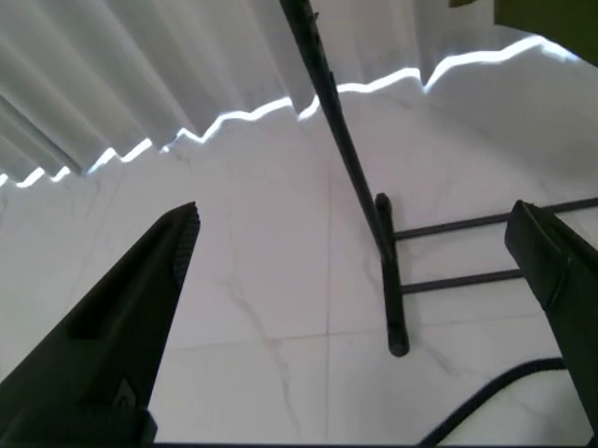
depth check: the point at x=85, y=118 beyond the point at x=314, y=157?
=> yep
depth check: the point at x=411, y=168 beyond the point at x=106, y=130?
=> nope
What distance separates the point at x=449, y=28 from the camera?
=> Around 1.20 m.
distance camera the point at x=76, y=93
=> Maybe 1.37 m.
